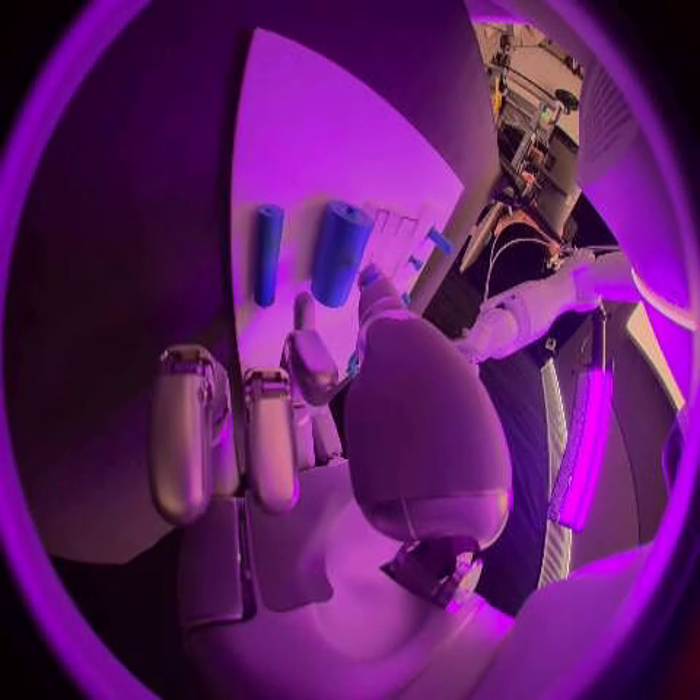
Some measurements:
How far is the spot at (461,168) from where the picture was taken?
Estimated at 0.228 m.
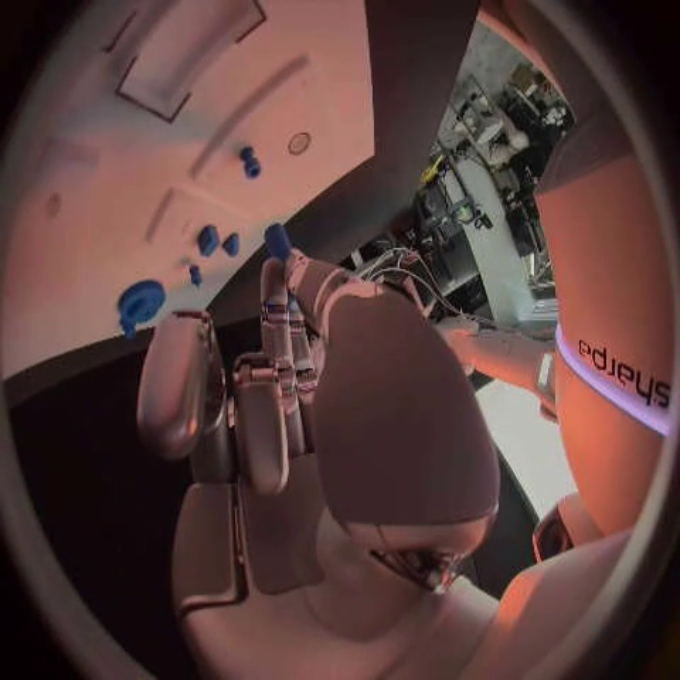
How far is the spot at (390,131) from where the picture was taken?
Estimated at 0.185 m.
